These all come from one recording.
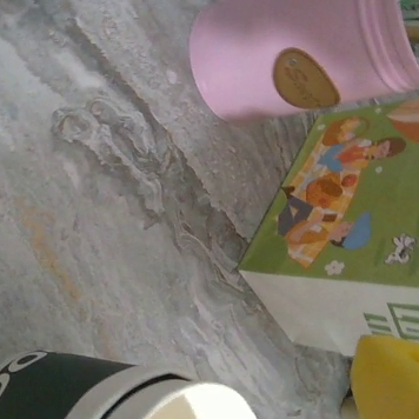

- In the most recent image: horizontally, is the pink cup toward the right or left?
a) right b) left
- a)
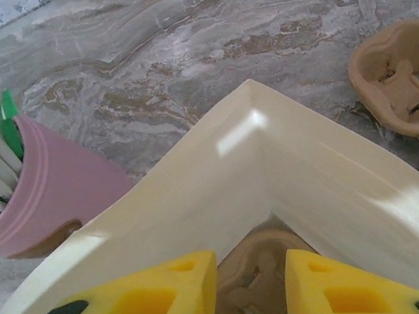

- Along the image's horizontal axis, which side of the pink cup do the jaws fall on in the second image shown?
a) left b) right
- b)
